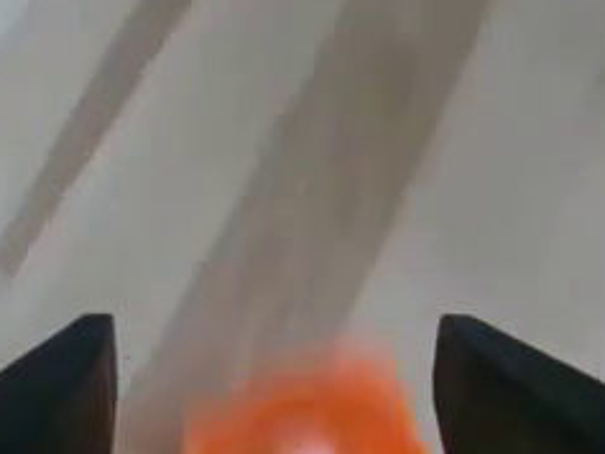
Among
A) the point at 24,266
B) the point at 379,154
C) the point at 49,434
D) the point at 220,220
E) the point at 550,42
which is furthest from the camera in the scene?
the point at 550,42

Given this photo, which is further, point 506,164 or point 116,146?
point 506,164

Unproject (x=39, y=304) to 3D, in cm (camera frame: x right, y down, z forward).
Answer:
(-7.1, 2.1, 21.6)

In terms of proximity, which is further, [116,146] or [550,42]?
[550,42]

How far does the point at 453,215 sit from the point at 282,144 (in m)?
0.06

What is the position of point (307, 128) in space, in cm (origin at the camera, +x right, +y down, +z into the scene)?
(0.1, -3.0, 25.8)

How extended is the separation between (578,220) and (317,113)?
0.09 meters

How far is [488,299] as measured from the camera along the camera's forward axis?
10.28 inches

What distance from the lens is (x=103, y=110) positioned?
238 millimetres

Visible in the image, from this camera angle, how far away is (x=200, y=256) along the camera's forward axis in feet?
0.77

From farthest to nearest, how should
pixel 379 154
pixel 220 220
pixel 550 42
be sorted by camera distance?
pixel 550 42 → pixel 379 154 → pixel 220 220

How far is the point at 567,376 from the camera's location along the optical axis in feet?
0.29

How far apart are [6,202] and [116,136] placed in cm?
3.7

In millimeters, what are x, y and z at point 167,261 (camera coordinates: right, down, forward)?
(-39, 10, 231)

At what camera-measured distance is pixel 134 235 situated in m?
0.23

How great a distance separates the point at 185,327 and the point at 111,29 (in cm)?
9.4

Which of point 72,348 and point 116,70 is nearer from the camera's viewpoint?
point 72,348

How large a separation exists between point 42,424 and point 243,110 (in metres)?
0.19

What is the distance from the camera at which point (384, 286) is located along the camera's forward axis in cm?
25.1

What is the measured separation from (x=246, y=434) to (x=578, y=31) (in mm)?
188

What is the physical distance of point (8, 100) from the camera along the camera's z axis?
0.23 meters

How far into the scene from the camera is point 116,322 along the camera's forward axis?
221mm

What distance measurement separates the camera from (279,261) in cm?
24.2
